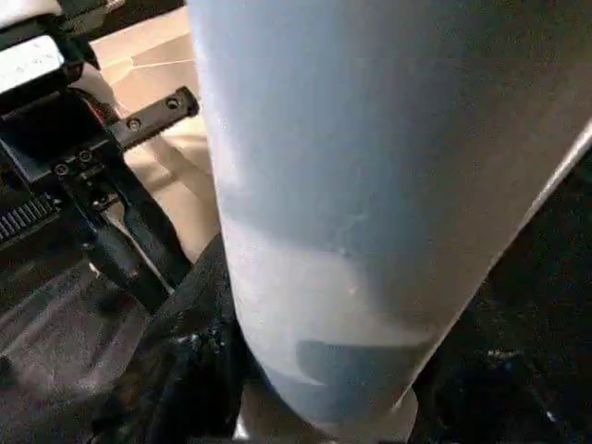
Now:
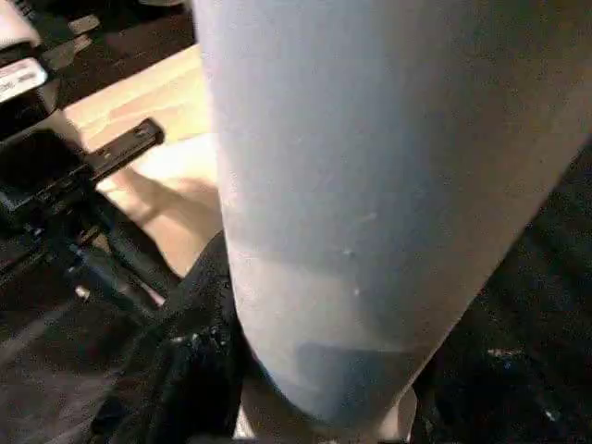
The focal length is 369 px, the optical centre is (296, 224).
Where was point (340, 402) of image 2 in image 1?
on the gripper
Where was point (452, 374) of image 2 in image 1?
on the gripper
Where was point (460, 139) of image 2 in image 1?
on the gripper
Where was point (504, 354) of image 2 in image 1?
on the gripper
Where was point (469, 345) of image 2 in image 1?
on the gripper
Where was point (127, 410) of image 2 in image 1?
on the gripper
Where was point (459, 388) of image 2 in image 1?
on the gripper
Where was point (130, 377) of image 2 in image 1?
on the gripper
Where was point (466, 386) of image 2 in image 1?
on the gripper
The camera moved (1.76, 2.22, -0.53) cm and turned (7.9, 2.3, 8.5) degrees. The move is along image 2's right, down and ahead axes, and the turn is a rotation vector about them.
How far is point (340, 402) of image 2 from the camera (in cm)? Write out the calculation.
Match in image 1: it moves with the camera, so can't triangulate
Depth: about 7.5 cm
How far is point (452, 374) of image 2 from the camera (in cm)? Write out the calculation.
Match in image 1: it moves with the camera, so can't triangulate
Depth: about 7.0 cm
